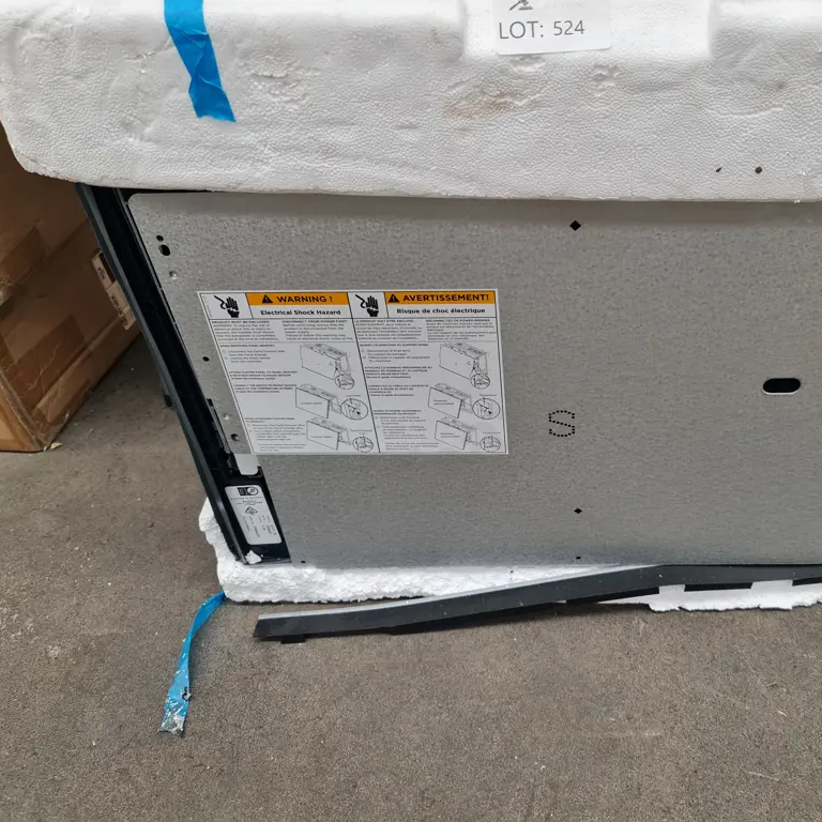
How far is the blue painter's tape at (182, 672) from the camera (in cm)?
65.8
